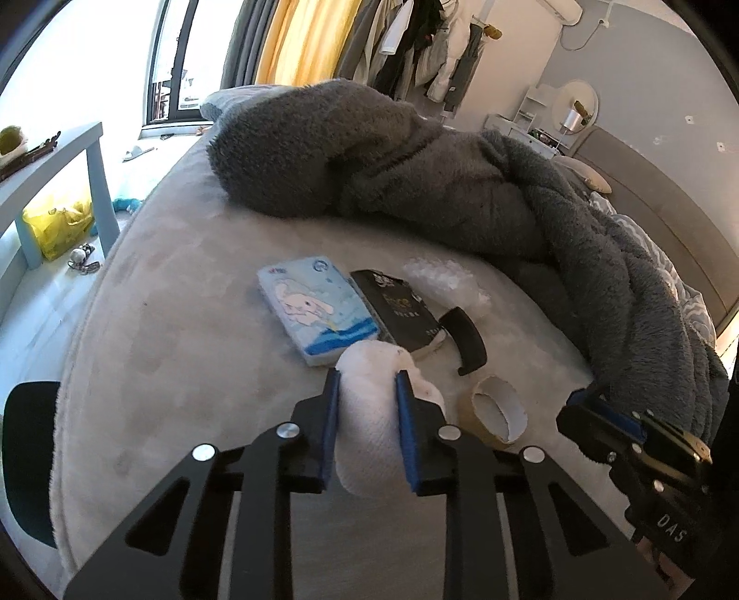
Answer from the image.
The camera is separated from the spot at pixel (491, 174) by 28 cm.
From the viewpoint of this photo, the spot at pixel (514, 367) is 22 cm away.
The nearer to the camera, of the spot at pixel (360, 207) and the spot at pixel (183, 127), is the spot at pixel (360, 207).
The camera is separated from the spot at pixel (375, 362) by 12 cm.
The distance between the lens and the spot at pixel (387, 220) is 32 cm.
